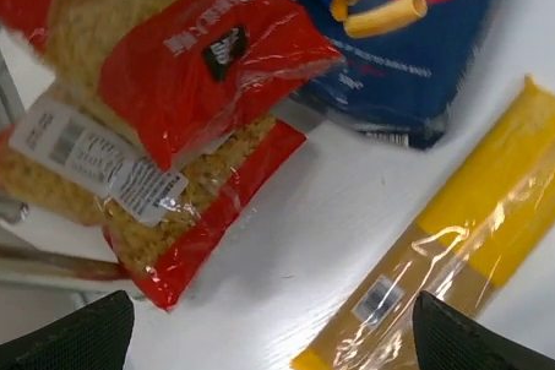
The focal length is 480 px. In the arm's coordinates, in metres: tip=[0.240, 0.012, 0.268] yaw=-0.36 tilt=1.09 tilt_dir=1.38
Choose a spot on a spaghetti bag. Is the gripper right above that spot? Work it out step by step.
Spaghetti bag: pixel (59, 162)
Spot straight below the gripper: (376, 322)
Gap right in the picture ≈ -0.206 m
Gap up in the picture ≈ 0.110 m
Picture right, in the arm's axes = (cos(yaw), sin(yaw)) = (cos(-0.36), sin(-0.36)) = (0.936, -0.352)
Picture up, in the arm's axes = (-sin(yaw), cos(yaw)) = (0.352, 0.936)
Move = gap right · picture right + gap up · picture up = -0.206 · (0.936, -0.352) + 0.110 · (0.352, 0.936) = (-0.154, 0.175) m
New position = tip + move = (0.240, 0.012) + (-0.154, 0.175) = (0.086, 0.187) m
Length of the move = √((-0.154)² + 0.175²) = 0.233 m
Lined up (within 0.02 m)? 0.233 ≥ 0.02, so no
